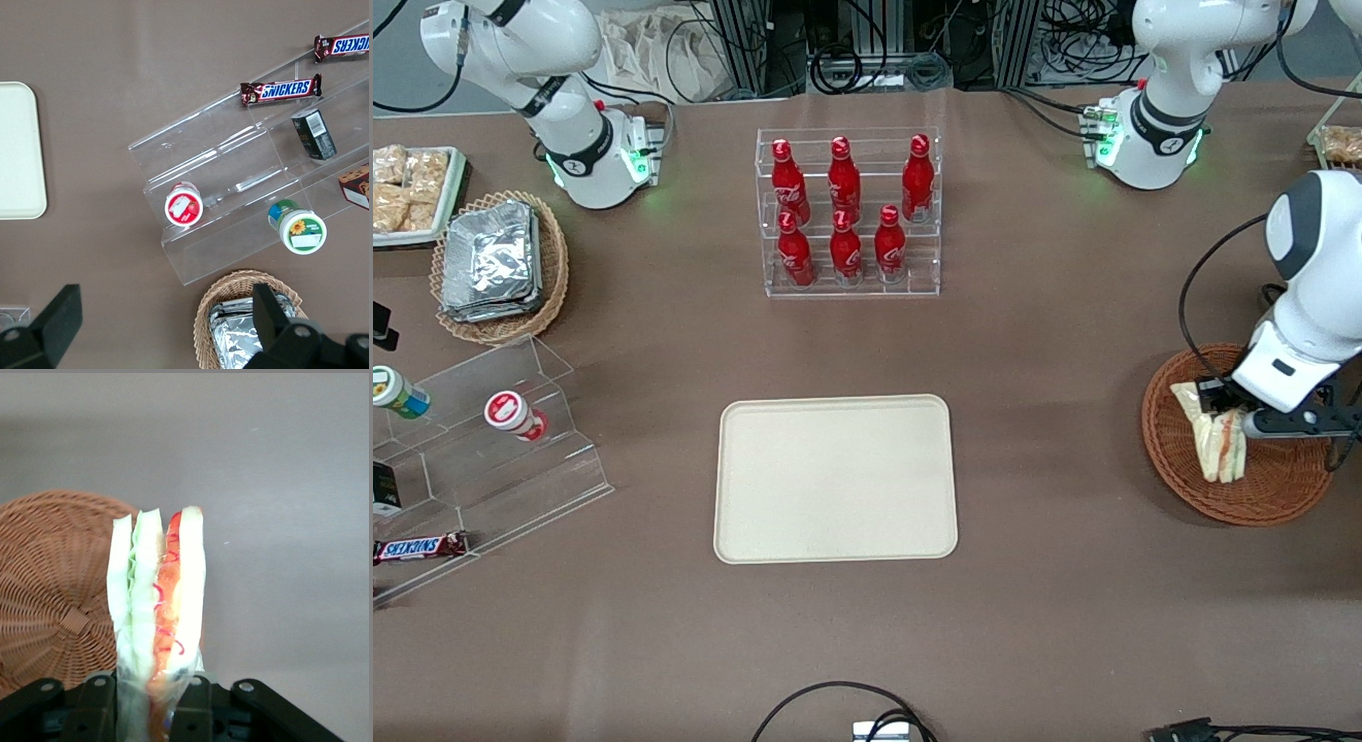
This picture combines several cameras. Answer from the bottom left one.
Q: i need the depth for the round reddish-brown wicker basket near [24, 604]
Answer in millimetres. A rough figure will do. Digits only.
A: 349
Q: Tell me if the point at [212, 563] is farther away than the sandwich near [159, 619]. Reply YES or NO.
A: YES
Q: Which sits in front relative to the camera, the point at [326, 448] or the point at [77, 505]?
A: point at [77, 505]
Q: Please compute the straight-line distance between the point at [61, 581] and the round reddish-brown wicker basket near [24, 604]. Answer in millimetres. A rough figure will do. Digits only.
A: 53
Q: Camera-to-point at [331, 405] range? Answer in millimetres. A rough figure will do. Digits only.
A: 367
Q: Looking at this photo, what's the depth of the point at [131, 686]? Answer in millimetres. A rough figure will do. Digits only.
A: 116
